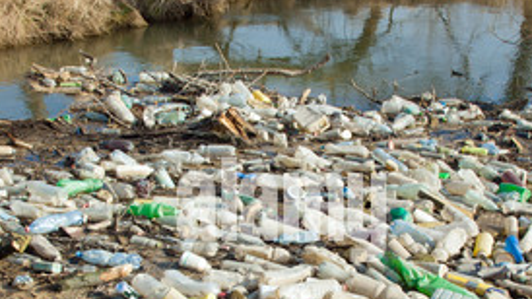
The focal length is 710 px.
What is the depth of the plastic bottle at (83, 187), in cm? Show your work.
Edge pixels: (57, 187), (104, 183)
True size ≈ 39.1 cm
Apparent size = sqrt((104 - 57)^2 + (187 - 183)^2) = 47 px
Depth = focal length * true size / apparent size = 710 * 39.1 / 47 = 590.7 cm
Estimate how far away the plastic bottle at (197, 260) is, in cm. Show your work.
Edge pixels: (179, 256), (211, 269)
True size ≈ 22.7 cm
Apparent size = sqrt((211 - 179)^2 + (269 - 256)^2) = 35 px
Depth = focal length * true size / apparent size = 710 * 22.7 / 35 = 460.5 cm
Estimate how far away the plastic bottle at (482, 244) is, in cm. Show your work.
Edge pixels: (484, 231), (484, 257)
True size ≈ 18.6 cm
Apparent size = 257 - 231 = 26 px
Depth = focal length * true size / apparent size = 710 * 18.6 / 26 = 507.9 cm
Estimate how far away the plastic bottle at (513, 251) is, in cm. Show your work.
Edge pixels: (507, 235), (518, 264)
True size ≈ 21.9 cm
Apparent size = sqrt((518 - 507)^2 + (264 - 235)^2) = 31 px
Depth = focal length * true size / apparent size = 710 * 21.9 / 31 = 501.6 cm
